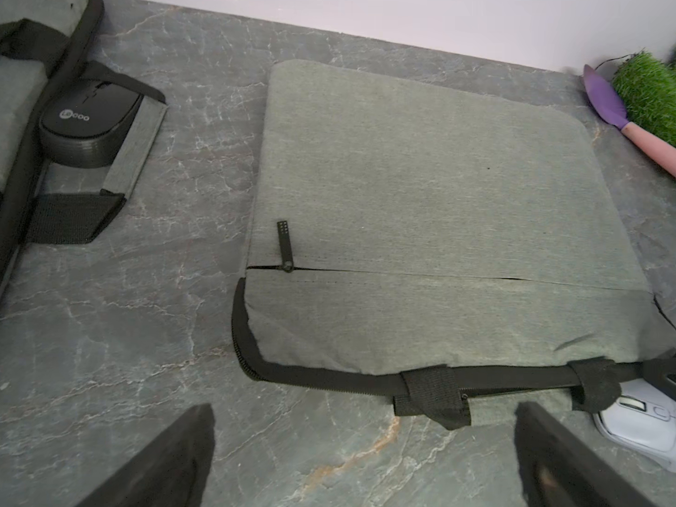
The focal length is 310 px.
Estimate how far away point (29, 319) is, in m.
0.216
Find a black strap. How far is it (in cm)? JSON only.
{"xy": [69, 218], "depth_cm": 24.3}
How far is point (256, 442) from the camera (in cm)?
21.7
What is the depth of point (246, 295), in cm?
22.2
